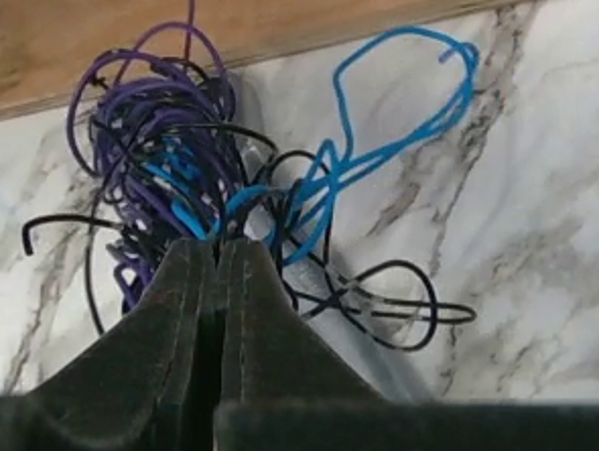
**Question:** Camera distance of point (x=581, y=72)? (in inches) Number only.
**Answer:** 8.7

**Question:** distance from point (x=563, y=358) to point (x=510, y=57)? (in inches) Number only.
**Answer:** 3.4

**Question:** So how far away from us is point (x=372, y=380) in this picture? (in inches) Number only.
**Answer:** 9.2

